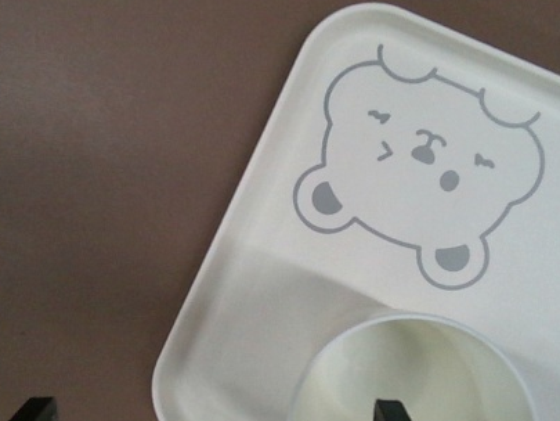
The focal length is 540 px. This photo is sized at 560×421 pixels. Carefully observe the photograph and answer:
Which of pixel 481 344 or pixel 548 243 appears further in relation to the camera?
pixel 548 243

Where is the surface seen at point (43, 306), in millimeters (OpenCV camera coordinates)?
(-117, 47, 256)

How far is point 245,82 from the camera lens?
256 mm

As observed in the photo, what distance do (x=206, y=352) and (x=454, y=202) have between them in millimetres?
132

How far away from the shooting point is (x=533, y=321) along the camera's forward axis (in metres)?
0.243

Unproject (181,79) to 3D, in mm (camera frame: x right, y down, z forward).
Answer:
(-47, -63, 257)

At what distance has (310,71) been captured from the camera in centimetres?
24.8

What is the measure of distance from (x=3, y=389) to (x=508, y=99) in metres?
0.277

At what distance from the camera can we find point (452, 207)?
0.808 feet

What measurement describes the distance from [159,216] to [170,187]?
0.049ft

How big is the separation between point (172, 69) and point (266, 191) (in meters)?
0.075

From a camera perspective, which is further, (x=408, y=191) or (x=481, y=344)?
(x=408, y=191)

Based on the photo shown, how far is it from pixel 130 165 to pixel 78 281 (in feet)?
0.205

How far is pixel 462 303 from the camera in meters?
0.245

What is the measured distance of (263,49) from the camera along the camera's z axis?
25.6 centimetres

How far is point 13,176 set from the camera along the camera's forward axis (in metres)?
0.259

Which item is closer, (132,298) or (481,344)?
(481,344)

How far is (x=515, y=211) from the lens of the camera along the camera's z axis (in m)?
0.245

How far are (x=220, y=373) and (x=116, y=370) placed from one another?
0.052m

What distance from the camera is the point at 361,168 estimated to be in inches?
9.79

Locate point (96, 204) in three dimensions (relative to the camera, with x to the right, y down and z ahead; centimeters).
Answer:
(-9.0, -0.3, 25.7)
